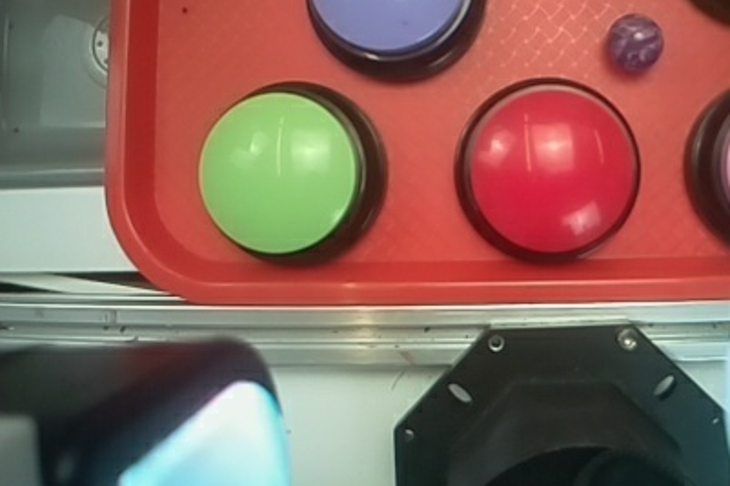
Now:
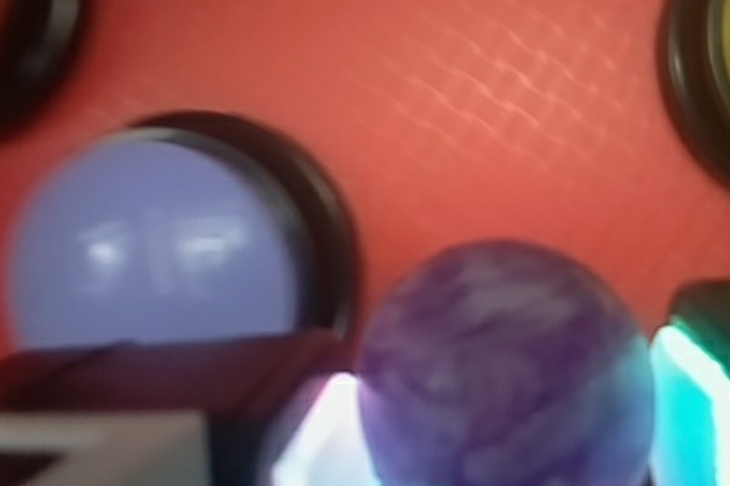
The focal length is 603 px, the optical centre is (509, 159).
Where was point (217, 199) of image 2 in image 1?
out of view
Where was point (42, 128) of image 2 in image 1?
out of view
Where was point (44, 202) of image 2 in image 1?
out of view
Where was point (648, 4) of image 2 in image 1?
out of view
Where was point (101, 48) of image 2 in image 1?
out of view
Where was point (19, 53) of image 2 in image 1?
out of view
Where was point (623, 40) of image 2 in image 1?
out of view
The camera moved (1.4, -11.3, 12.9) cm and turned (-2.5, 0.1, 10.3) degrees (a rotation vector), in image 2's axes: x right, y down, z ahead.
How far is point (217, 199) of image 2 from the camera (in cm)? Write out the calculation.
Match in image 1: out of view, so can't triangulate
Depth ~ 13.1 cm
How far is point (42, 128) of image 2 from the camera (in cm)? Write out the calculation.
Match in image 1: out of view, so can't triangulate
Depth ~ 16.4 cm
